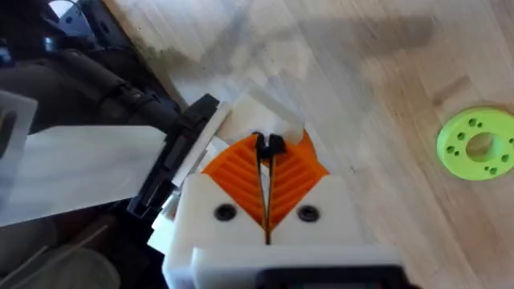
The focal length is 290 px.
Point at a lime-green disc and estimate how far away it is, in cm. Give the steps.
Pixel: (475, 137)
Opposite edges: (475, 108), (475, 179)
Size in pixels = 179 − 108 = 71 px
True size ≈ 8.7 cm
Distance = focal length × true size ÷ size in pixels = 290 × 8.7 ÷ 71 = 35.5 cm
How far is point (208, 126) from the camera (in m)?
0.199
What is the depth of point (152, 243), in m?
0.267
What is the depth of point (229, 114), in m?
0.201
